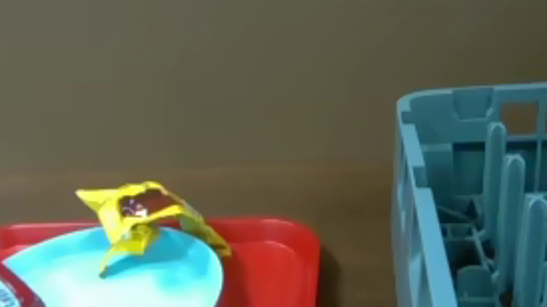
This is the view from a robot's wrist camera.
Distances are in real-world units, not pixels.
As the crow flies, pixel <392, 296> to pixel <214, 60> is 0.290 meters.
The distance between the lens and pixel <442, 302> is 0.260 meters.
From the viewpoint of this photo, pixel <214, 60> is 0.613 meters away.
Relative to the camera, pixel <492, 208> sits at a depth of 0.453 meters.
